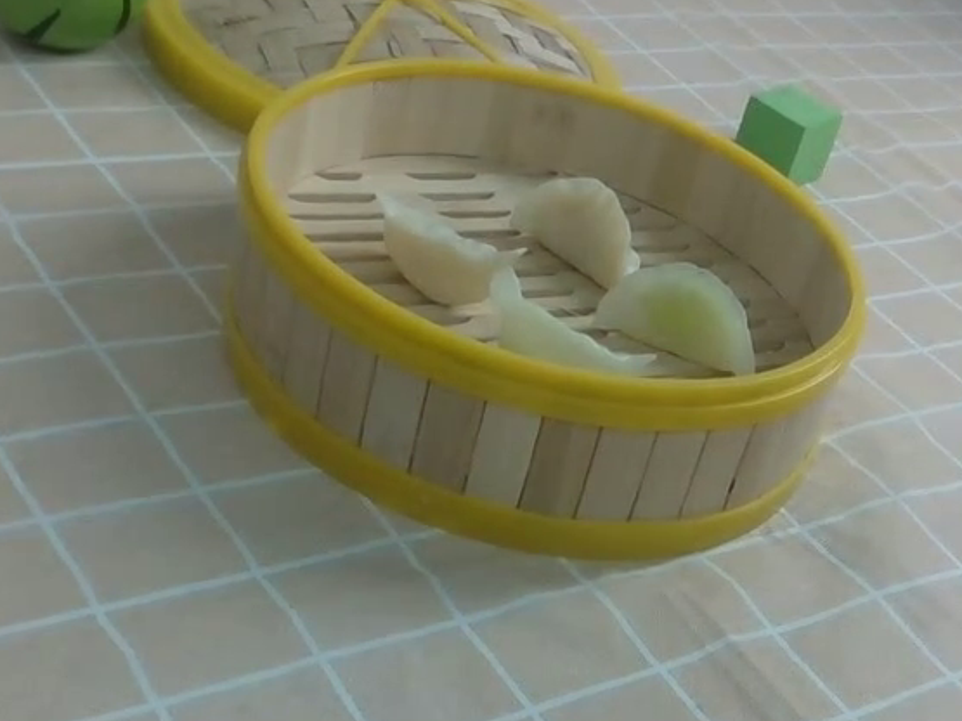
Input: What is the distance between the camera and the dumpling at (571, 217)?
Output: 59cm
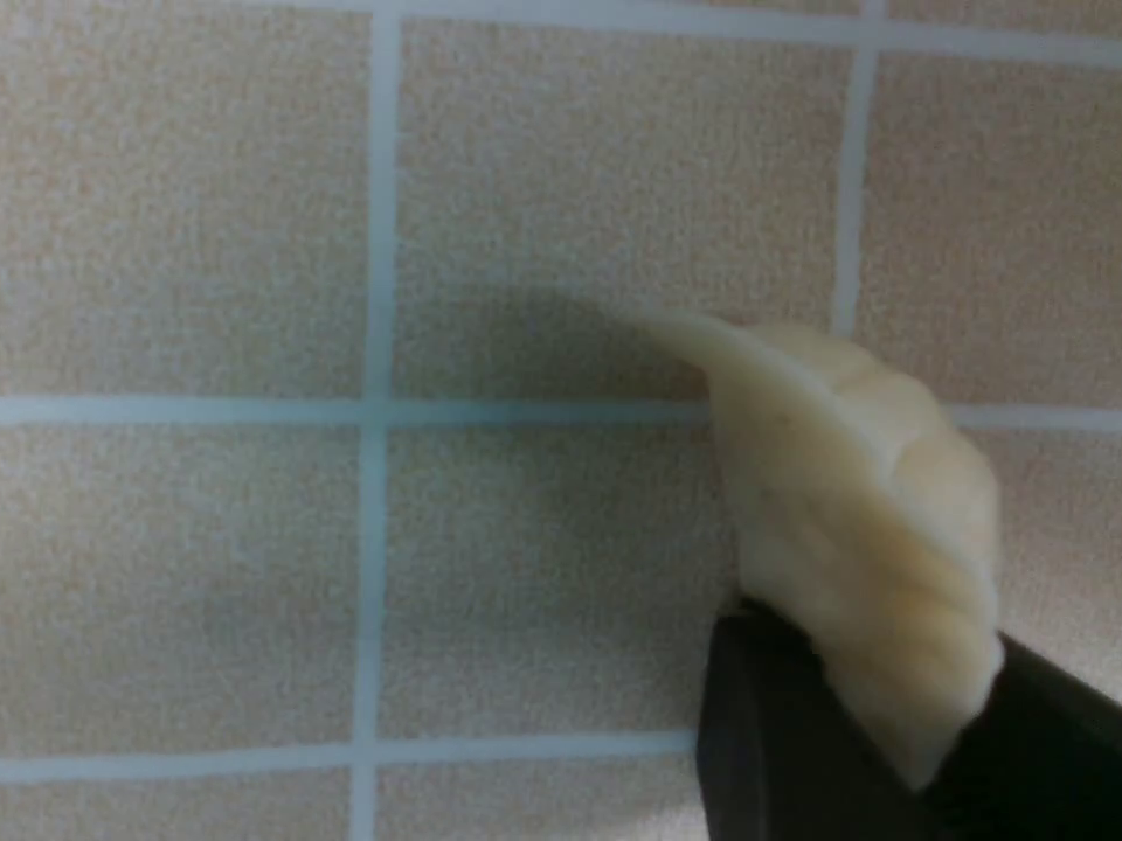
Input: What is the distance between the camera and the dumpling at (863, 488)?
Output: 10cm
